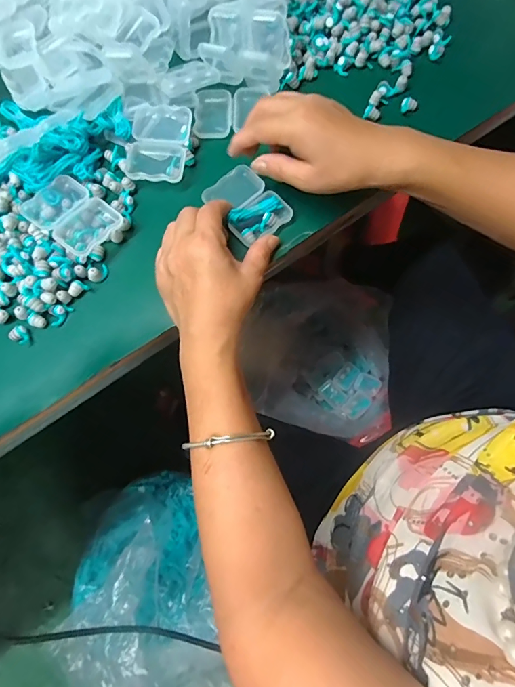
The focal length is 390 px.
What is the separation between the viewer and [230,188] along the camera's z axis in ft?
1.24

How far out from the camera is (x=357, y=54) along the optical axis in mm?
406

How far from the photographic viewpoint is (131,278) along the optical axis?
14.43 inches

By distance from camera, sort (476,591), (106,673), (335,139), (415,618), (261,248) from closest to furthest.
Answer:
1. (476,591)
2. (415,618)
3. (335,139)
4. (261,248)
5. (106,673)

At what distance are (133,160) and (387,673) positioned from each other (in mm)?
435

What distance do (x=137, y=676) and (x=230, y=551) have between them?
495 mm

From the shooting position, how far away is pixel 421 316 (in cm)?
57.4

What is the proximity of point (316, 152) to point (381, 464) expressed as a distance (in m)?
0.29

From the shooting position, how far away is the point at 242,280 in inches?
12.45

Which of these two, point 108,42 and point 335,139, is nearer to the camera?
point 335,139

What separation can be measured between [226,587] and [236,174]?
344 mm

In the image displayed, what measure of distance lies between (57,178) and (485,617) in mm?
443

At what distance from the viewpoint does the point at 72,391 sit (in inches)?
13.15

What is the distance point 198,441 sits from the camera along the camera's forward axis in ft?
0.92

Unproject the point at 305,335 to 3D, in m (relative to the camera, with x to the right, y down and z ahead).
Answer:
(0.101, -0.016, 0.824)

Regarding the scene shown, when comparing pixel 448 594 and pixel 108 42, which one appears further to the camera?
pixel 108 42

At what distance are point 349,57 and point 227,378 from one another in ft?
1.20

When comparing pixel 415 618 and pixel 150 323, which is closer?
pixel 415 618

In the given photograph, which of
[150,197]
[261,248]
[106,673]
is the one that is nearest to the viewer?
[261,248]

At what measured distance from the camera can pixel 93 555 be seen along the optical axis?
775 mm

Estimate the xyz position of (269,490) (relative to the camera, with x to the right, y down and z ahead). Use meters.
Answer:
(0.008, 0.101, 0.269)

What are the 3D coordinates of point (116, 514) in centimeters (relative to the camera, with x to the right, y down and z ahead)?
(-28.6, 34.6, 78.8)

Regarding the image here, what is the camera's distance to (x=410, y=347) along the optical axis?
567 millimetres
